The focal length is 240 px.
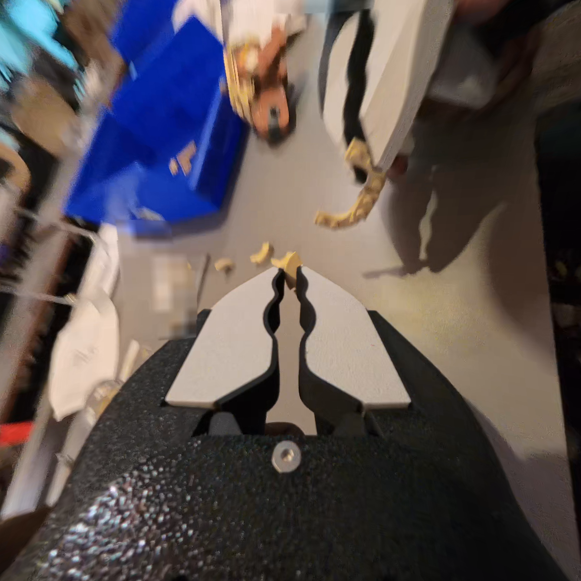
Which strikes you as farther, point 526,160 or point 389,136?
point 526,160

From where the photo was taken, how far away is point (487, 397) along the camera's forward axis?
0.131 meters

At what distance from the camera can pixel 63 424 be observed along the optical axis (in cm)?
42.0

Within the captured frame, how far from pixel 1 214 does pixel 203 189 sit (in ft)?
1.358

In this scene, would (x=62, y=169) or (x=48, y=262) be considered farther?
(x=62, y=169)

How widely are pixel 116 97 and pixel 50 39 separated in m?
2.780

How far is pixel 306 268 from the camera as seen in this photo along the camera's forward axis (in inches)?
4.78

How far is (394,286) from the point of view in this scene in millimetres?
174

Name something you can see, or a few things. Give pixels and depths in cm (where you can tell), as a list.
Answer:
- long tan arched plastic strip (365,204): 12.2 cm
- small tan curved plastic brick (291,267)

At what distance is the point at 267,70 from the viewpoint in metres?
0.263

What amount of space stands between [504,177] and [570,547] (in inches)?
7.41

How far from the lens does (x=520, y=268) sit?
0.453ft

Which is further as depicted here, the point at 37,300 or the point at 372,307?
the point at 37,300

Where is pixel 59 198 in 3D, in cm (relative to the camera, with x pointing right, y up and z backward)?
(-141.4, 56.2, -149.2)

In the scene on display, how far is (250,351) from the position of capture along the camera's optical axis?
3.03 inches

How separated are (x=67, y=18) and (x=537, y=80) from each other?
2.907 metres

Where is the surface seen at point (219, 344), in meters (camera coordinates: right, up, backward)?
(-0.023, -0.018, -0.079)

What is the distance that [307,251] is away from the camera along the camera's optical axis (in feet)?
0.742
